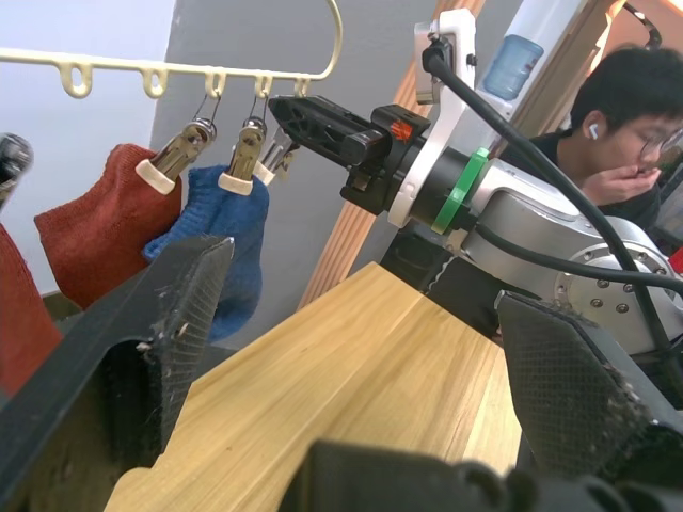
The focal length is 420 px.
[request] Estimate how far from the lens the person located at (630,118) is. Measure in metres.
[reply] around 0.745 metres
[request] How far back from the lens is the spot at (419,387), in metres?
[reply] around 0.426 metres
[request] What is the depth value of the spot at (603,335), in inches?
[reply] around 3.0 inches
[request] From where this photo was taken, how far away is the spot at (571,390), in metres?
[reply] around 0.074 metres
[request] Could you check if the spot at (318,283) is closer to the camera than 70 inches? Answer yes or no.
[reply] yes
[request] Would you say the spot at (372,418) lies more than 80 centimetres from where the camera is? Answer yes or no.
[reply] no
